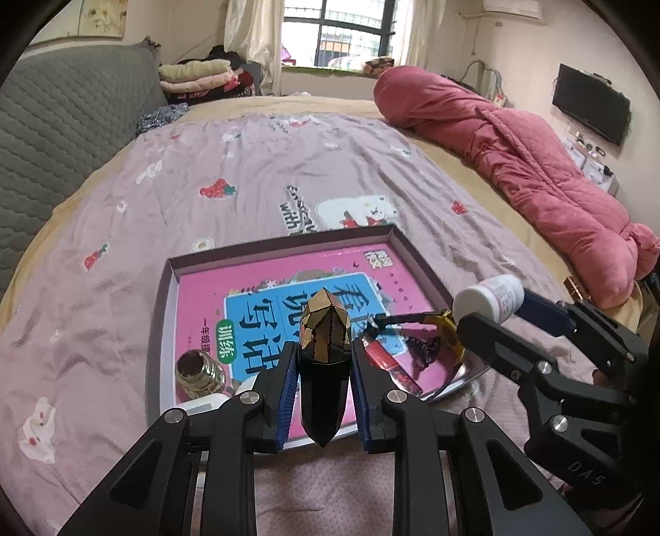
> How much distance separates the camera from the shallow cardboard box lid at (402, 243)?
Around 32.5 cm.
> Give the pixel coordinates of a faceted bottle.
(326, 342)
